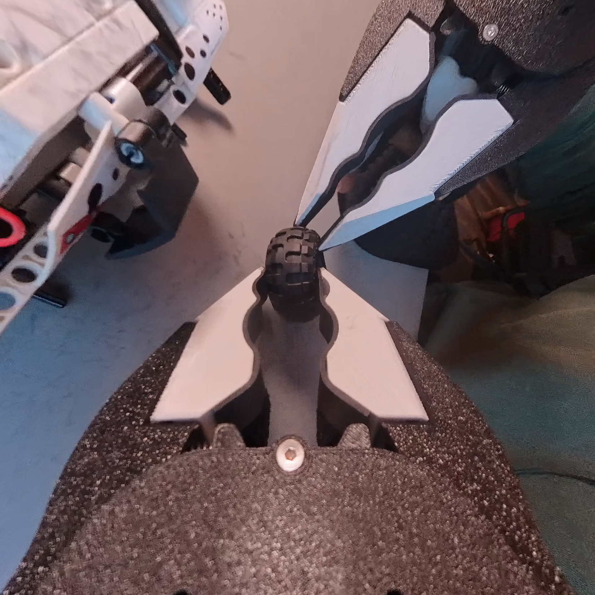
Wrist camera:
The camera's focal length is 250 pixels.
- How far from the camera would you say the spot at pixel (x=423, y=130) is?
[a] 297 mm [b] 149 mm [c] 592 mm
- [b]
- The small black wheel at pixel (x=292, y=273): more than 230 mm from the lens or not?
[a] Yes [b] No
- [b]
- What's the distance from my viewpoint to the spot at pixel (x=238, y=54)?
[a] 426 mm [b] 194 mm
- [b]
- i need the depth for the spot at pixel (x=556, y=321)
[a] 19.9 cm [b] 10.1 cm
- [a]
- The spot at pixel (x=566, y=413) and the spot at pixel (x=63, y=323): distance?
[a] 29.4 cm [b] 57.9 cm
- [a]
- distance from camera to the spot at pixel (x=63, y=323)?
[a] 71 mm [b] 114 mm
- [b]
